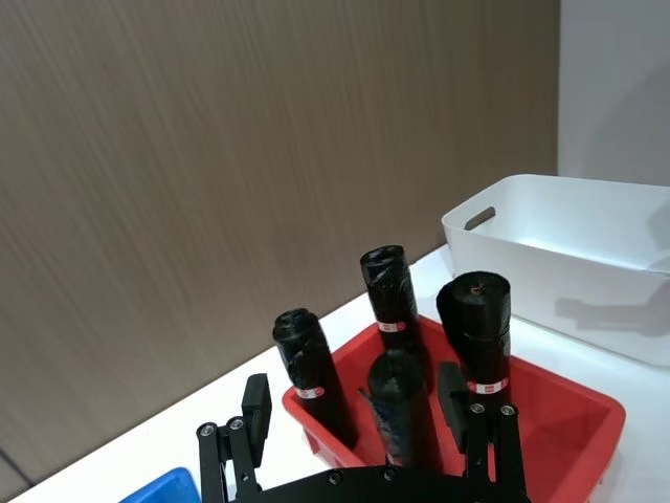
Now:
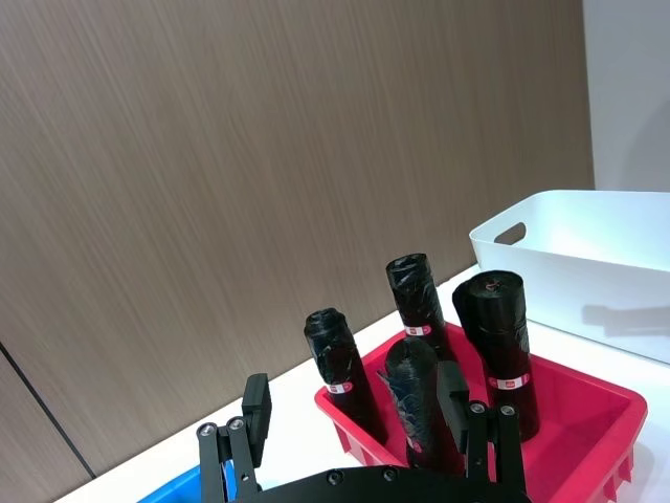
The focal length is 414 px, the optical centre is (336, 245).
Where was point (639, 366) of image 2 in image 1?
[605, 360]
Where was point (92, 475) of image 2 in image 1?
[29, 483]
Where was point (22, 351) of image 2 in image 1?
out of view
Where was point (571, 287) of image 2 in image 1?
[545, 281]
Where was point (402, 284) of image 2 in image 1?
[378, 281]
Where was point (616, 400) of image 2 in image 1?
[594, 406]
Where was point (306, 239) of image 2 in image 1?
[269, 222]
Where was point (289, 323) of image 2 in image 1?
[250, 311]
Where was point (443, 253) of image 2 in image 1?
[411, 235]
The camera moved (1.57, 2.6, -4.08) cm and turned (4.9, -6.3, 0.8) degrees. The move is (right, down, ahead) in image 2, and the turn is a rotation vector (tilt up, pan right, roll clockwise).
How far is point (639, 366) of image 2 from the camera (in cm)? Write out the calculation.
Same point in image 1: (605, 360)
Lens distortion: small
Corrected for the turn = (605, 360) rotated by (-4.9, 6.3, -0.8) degrees = (687, 406)
Shift in x = 687 - 639 = 48 px
Pixels from centre = 687 - 336 = 351 px
Depth = (focal length * move right - pixels from centre * move ahead) / shift = (414 * 1.57 - 351 * (-4.08)) / 48 = (649.98 - (-1432.08)) / 48 = 2082.06 / 48 = 43.4 cm
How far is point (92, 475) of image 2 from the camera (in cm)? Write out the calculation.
Same point in image 1: (29, 483)
Lens distortion: small
Corrected for the turn = (29, 483) rotated by (-4.9, 6.3, -0.8) degrees = (84, 517)
Shift in y = 517 - 475 = 42 px
Pixels from centre = 517 - 245 = 272 px
Depth = (focal length * move down - pixels from centre * move ahead) / shift = (414 * 2.6 - 272 * (-4.08)) / 42 = (1076.4 - (-1109.76)) / 42 = 2186.16 / 42 = 52.1 cm
